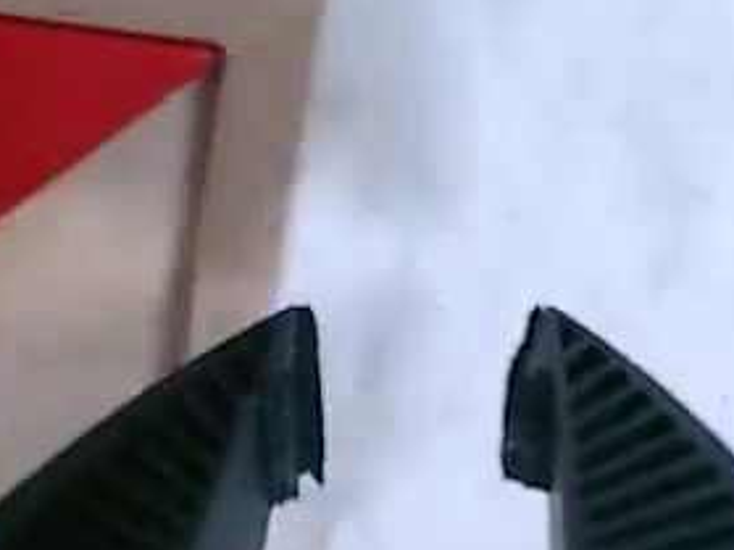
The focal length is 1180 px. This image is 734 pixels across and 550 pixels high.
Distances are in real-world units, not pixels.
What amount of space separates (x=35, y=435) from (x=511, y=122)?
0.246ft

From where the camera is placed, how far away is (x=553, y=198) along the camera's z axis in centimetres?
14.0

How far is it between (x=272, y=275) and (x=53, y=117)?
3.2 cm

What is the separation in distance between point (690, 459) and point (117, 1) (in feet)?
0.243

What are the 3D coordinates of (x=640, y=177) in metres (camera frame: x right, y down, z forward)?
(0.032, -0.011, 0.138)

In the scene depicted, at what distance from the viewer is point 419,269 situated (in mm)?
146

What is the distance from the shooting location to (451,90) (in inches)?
5.26

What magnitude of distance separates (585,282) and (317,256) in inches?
1.31

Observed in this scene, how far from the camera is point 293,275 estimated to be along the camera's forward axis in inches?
5.76

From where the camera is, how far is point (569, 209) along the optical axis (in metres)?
0.141

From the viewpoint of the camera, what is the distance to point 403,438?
0.159 metres

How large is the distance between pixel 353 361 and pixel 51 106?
0.050 m

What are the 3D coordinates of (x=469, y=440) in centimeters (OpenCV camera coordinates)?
(1.4, 2.2, 15.9)

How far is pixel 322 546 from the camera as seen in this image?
16.9 centimetres

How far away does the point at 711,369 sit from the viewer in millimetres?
152

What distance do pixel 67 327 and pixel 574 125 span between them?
0.221 ft

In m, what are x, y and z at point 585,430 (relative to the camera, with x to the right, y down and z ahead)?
(0.020, 0.014, 0.109)

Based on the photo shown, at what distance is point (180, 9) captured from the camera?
0.126m
